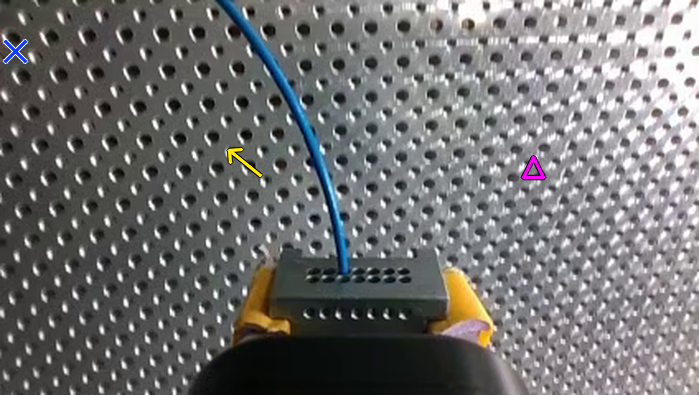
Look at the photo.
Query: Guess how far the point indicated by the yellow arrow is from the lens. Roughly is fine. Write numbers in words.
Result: Thirty-two centimetres
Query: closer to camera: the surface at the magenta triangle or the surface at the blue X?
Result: The surface at the blue X
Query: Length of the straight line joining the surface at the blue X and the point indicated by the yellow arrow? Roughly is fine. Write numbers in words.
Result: Thirteen centimetres
